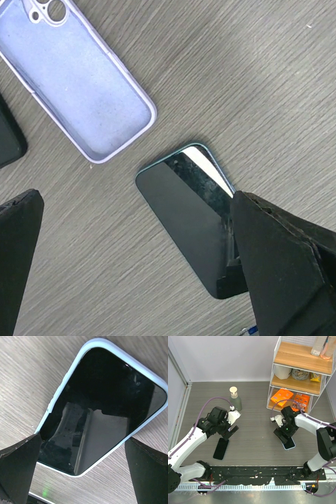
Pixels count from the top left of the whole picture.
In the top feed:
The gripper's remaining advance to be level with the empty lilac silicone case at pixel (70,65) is 0.146 meters.
